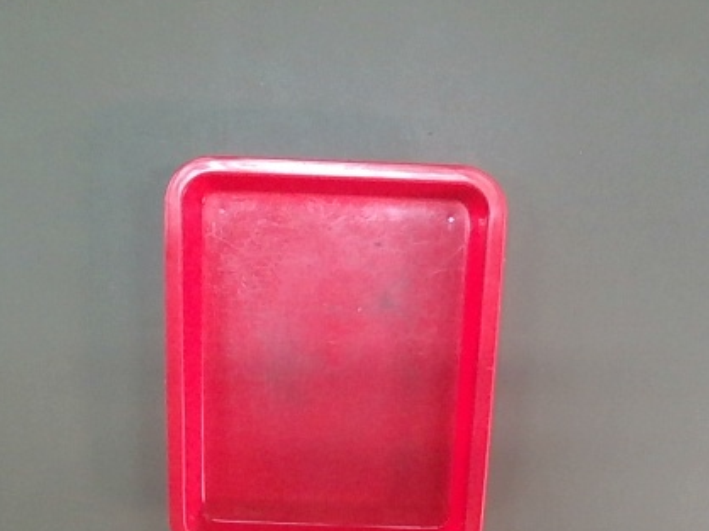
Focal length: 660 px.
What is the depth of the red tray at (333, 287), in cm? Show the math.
True span ≈ 26.4 cm
Edges: (166, 357), (493, 368)
Span in the image = √((493 − 166)² + (368 − 357)²) = 327 px
Distance from the camera = focal length × true span / span in the image = 660 × 26.4 / 327 = 53.3 cm
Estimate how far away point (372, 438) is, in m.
0.567
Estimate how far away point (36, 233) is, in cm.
53.9
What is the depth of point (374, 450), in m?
0.569
